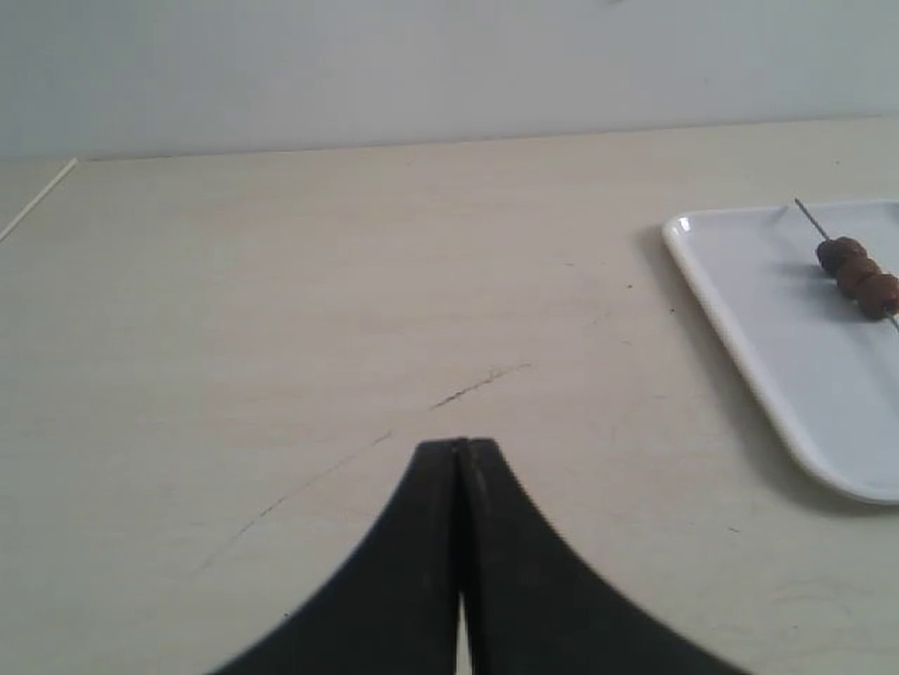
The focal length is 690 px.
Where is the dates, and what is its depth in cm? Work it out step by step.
Location: (857, 276)
Edges: (843, 294), (874, 262)
Size in the image = √((874 − 843)² + (294 − 262)²) = 45 px
Physical size ≈ 2.6 cm
Distance from the camera = focal length × physical size / size in the image = 690 × 2.6 / 45 = 39.9 cm
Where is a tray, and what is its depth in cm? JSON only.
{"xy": [745, 324], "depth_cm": 41.9}
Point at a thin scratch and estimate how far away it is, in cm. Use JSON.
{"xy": [478, 384], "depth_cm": 38.9}
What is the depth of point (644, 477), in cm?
33.1
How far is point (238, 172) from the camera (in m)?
0.640
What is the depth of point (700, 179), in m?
0.581
